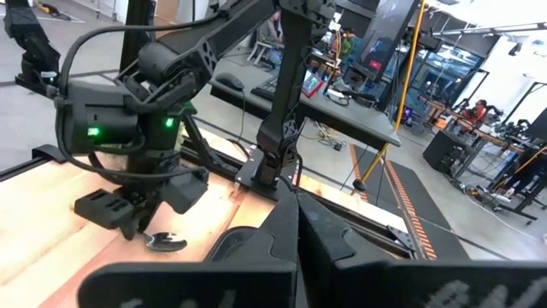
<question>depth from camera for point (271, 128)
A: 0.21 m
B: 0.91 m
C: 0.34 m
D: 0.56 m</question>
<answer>D: 0.56 m</answer>
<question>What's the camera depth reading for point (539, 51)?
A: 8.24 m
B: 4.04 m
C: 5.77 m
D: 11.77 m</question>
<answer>B: 4.04 m</answer>
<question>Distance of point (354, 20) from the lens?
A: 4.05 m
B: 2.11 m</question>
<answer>A: 4.05 m</answer>
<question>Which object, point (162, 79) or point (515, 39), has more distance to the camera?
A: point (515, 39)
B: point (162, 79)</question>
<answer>A: point (515, 39)</answer>
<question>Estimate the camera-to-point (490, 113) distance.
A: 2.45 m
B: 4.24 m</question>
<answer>B: 4.24 m</answer>
